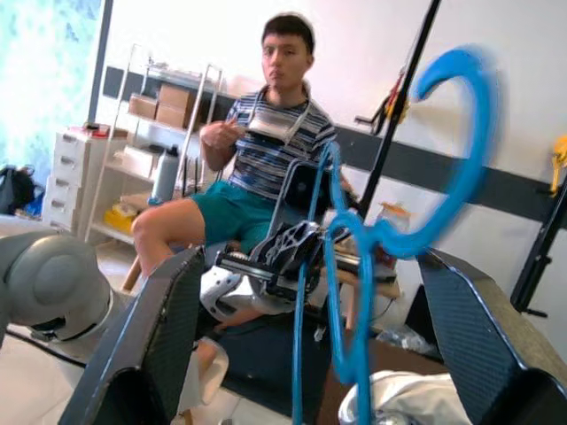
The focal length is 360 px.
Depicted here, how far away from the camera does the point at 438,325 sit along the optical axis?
0.093m

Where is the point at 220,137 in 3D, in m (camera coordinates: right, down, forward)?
(-0.205, -0.222, 1.136)

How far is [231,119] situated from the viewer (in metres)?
1.376

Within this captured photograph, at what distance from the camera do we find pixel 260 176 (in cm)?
131.4

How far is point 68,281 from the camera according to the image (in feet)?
0.832

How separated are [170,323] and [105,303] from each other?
0.271 meters

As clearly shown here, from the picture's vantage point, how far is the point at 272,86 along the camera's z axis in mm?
1229

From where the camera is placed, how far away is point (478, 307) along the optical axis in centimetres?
7.5

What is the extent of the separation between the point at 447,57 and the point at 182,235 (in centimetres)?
118.3

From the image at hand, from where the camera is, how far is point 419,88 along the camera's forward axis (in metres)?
0.107

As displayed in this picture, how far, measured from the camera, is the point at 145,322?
0.232 feet

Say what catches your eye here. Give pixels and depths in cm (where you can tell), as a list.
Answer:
- person (256, 168): 131.5 cm
- hanger (364, 292)

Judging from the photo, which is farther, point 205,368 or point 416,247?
point 205,368

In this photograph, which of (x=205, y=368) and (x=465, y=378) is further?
(x=205, y=368)

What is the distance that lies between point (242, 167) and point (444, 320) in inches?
50.52

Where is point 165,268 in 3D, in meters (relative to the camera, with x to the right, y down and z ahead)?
(-0.030, 0.016, 0.089)

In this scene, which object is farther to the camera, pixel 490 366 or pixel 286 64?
pixel 286 64

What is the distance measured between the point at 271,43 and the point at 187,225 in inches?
26.02
